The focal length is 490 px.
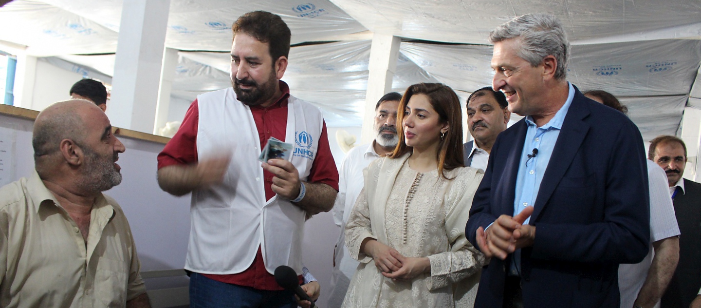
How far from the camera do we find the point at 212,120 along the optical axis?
1.90 m

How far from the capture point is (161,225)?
2.83 m

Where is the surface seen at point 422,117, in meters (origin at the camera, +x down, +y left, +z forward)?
(-0.17, -0.34, 2.34)

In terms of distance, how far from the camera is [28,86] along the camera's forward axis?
11.9 m

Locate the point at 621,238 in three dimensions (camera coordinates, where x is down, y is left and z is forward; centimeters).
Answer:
(26, -82, 148)

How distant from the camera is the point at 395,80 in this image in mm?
9742

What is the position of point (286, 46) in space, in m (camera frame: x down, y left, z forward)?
(-0.46, 0.27, 2.07)

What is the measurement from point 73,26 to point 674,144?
28.8ft

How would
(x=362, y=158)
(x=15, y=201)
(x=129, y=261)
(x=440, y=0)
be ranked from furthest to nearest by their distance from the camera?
1. (x=440, y=0)
2. (x=362, y=158)
3. (x=129, y=261)
4. (x=15, y=201)

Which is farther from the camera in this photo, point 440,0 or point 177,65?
point 177,65

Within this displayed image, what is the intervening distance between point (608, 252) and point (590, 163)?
29 cm

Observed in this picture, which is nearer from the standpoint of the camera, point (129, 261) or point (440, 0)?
point (129, 261)

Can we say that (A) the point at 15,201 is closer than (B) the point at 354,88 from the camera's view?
Yes

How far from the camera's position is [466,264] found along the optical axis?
2.05 meters

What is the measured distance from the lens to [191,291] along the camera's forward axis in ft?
6.06

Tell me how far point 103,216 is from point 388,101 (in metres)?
2.35

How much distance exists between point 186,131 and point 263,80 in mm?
359

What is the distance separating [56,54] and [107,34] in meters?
3.44

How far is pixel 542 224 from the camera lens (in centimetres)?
152

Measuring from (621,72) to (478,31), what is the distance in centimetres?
285

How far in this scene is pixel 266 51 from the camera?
197 cm

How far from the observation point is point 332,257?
13.0 feet

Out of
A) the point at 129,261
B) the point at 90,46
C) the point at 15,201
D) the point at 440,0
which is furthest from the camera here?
the point at 90,46
